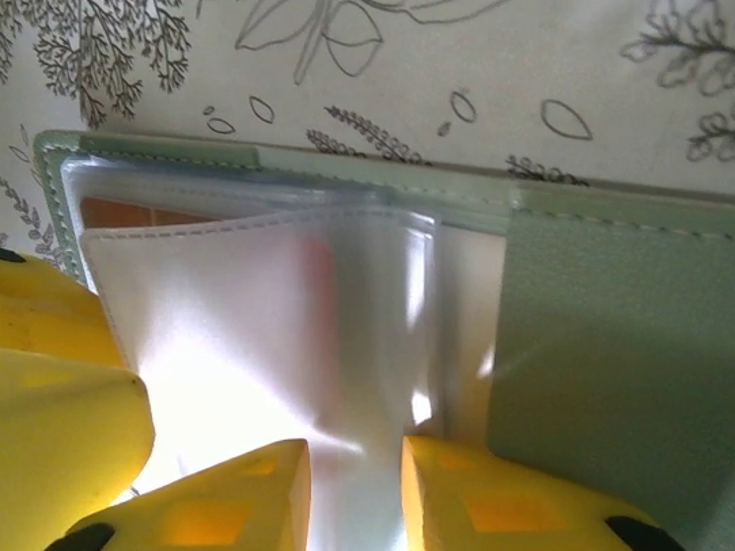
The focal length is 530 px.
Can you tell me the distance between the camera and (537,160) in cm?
6.9

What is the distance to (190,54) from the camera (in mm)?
90

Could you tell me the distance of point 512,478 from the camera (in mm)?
75

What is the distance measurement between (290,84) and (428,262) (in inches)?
1.40

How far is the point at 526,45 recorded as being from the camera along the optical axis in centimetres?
6.4

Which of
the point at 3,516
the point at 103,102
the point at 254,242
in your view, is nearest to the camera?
the point at 3,516

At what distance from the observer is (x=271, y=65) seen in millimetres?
83

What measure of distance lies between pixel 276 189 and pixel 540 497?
59 mm

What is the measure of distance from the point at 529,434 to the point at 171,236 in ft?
0.21

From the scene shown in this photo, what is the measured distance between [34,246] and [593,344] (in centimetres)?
14.2

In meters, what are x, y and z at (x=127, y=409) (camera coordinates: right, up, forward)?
(-0.035, -0.020, 0.077)

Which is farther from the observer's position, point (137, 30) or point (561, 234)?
point (137, 30)

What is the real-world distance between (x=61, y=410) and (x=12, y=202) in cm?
10.0

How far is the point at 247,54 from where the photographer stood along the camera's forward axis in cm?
8.4

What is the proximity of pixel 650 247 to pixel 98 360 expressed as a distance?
0.299 ft

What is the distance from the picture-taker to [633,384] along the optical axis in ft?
0.22

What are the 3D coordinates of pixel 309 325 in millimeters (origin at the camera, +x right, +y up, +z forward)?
(-10, -8, 89)

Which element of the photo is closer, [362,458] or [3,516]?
[3,516]

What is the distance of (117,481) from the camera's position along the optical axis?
7.7 centimetres

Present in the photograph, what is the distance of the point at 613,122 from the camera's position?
0.206ft

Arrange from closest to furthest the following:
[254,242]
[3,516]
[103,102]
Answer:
[3,516] → [254,242] → [103,102]

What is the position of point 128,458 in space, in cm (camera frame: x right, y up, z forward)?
(-3.6, -2.7, 7.8)

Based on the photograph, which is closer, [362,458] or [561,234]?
[561,234]
